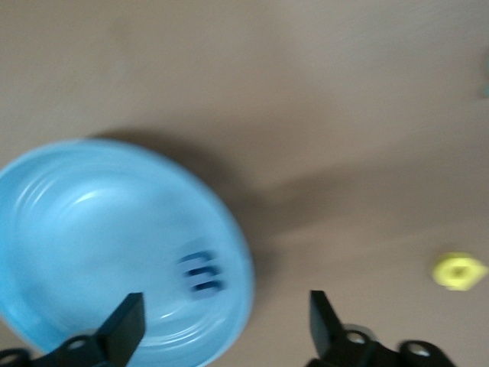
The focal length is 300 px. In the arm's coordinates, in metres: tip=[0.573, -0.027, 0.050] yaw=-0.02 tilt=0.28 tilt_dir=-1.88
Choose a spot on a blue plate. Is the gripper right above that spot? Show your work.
Blue plate: pixel (46, 230)
Spot straight below the gripper: (236, 255)
Gap right in the picture ~ -0.142 m
Gap up in the picture ~ 0.012 m
Picture right, in the arm's axes = (cos(yaw), sin(yaw)) = (cos(-0.02), sin(-0.02)) = (1.000, -0.020)
Picture up, in the arm's axes = (-sin(yaw), cos(yaw)) = (0.020, 1.000)
Move = gap right * picture right + gap up * picture up = -0.142 * (1.000, -0.020) + 0.012 * (0.020, 1.000) = (-0.142, 0.015) m
Goal = tip + move = (0.573, -0.027) + (-0.142, 0.015) = (0.431, -0.012) m
Length of the move = sqrt((-0.142)**2 + 0.015**2) = 0.143 m
Lined up (within 0.02 m)? 0.143 >= 0.02, so no
